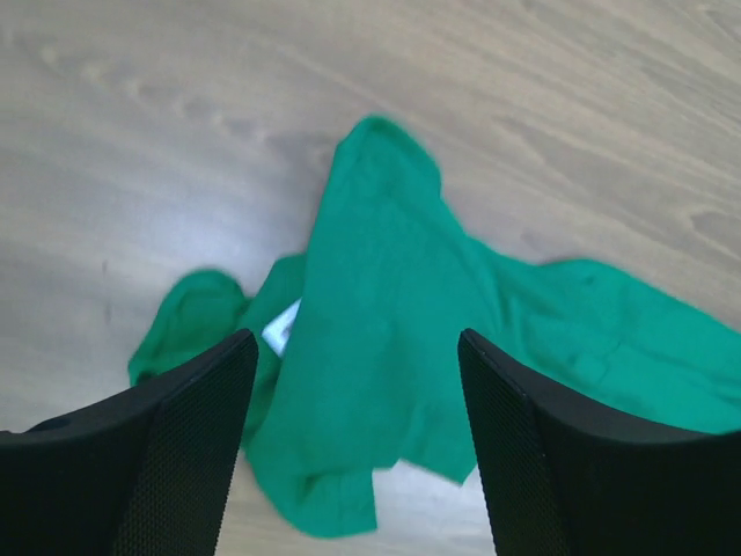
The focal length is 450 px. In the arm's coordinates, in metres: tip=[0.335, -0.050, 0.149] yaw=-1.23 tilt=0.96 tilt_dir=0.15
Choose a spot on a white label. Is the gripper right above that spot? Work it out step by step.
White label: at (276, 333)
Where the gripper would land: (310, 321)
Gap right in the picture ≈ -0.020 m
Gap up in the picture ≈ -0.007 m
Picture right, in the arm's axes = (cos(yaw), sin(yaw)) = (cos(-1.23), sin(-1.23)) = (0.334, -0.942)
Picture up, in the arm's axes = (-sin(yaw), cos(yaw)) = (0.942, 0.334)
Move = gap right × picture right + gap up × picture up = -0.020 × (0.334, -0.942) + (-0.007) × (0.942, 0.334) = (-0.013, 0.017) m
Target = tip + move = (0.335, -0.050) + (-0.013, 0.017) = (0.322, -0.033) m
Distance to move = √((-0.013)² + 0.017²) = 0.021 m
Lined up (within 0.02 m)? 0.021 ≥ 0.02, so no
